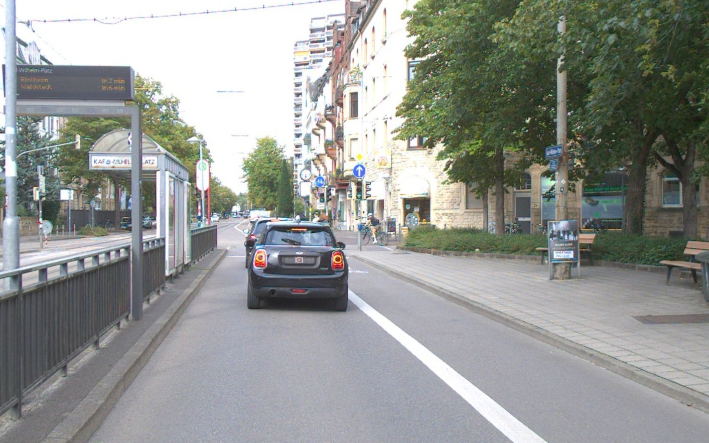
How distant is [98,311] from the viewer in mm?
8154

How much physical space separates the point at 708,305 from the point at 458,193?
35437 mm

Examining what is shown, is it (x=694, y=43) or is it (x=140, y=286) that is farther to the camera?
(x=694, y=43)

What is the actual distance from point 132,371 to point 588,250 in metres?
16.6

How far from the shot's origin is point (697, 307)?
12.6m

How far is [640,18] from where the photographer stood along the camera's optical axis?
1172 cm

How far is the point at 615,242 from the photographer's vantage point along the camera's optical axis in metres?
22.3

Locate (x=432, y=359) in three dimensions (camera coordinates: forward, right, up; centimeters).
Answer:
(900, 86, -146)

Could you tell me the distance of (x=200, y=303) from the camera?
13.9 meters

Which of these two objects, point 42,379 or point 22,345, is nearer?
point 22,345

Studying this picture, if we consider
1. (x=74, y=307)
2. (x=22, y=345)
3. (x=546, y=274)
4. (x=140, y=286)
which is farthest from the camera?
(x=546, y=274)

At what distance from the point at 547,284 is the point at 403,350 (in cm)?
792

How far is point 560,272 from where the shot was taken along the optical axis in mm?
18177

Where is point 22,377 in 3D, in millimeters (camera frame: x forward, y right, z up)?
(5575, -2328, -1044)

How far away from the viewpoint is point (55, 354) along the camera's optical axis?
6419 millimetres

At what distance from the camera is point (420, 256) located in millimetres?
28113

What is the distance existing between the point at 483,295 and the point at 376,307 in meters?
2.40

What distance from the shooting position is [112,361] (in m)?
7.52

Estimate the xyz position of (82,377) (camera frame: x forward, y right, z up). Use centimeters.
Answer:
(676, -231, -126)

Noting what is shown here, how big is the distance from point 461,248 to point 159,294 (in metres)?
15.7

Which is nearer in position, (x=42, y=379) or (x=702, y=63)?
(x=42, y=379)

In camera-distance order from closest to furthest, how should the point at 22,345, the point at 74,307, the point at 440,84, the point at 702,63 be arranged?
the point at 22,345
the point at 74,307
the point at 702,63
the point at 440,84

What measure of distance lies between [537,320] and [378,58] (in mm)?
44992
